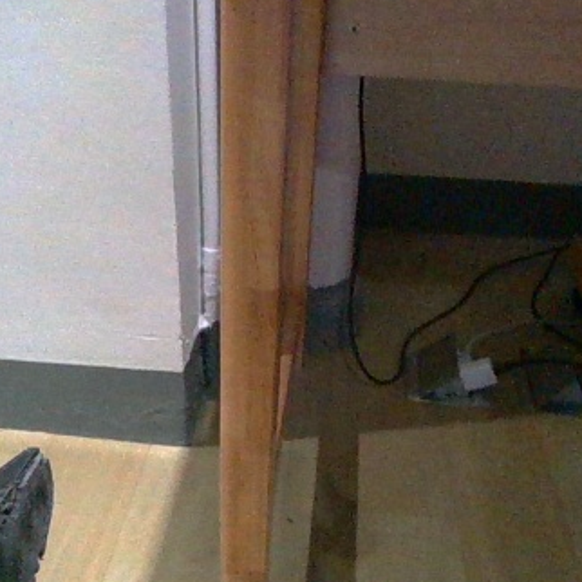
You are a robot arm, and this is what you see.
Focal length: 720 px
Tell me which way, left or right, the TCP should go for the desk leg @ column 250, row 282. Left
Looking down the gripper's axis, how far ahead of the tips is the desk leg @ column 250, row 282? 31.5 cm
